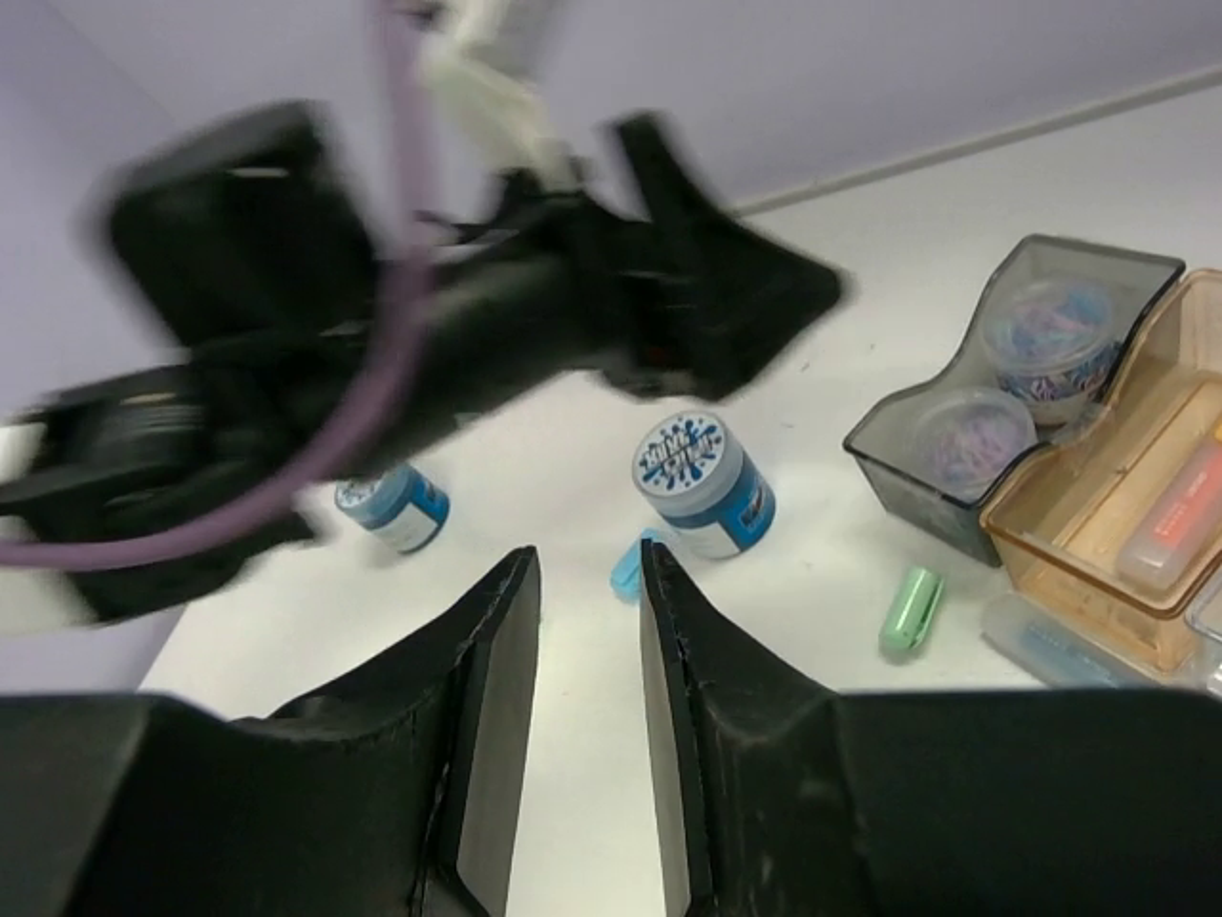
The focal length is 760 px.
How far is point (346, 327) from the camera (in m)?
0.223
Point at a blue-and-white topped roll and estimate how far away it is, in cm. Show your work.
Position in the image: (694, 469)
Edges: (657, 428), (755, 543)
Apparent size = sqrt((755 - 657)**2 + (543 - 428)**2) = 151 px
Physical size ~ 8.9 cm
Distance = focal length * physical size / apparent size = 760 * 8.9 / 151 = 44.8 cm
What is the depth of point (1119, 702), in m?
0.034
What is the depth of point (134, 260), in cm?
19.9
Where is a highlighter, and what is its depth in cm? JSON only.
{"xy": [1173, 533], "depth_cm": 31.5}
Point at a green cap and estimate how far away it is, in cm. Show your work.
Position in the image: (919, 597)
Edges: (895, 653), (929, 571)
Apparent size = sqrt((929 - 895)**2 + (653 - 571)**2) = 89 px
Physical size ~ 4.2 cm
Distance = focal length * physical size / apparent size = 760 * 4.2 / 89 = 35.9 cm
